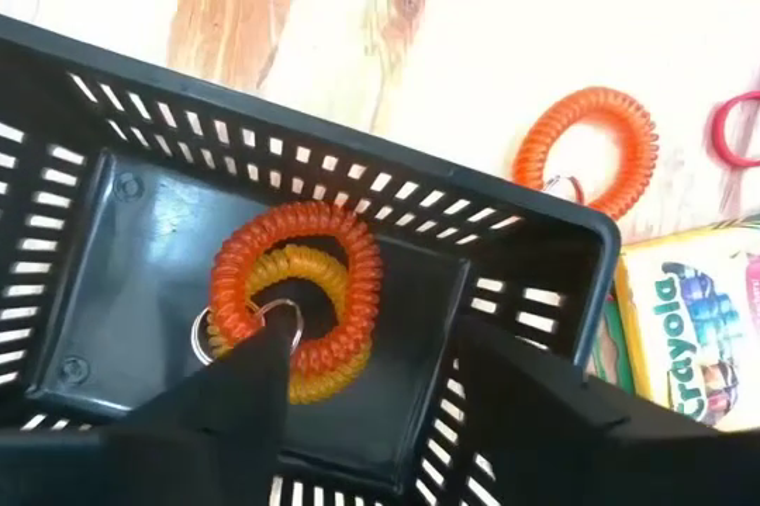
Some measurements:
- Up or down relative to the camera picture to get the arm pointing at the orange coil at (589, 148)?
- up
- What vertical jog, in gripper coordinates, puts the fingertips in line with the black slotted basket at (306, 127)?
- up 5 centimetres
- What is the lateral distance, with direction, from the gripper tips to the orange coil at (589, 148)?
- right 8 centimetres
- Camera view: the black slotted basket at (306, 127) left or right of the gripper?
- left
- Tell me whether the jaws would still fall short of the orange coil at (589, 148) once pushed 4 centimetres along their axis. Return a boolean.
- true
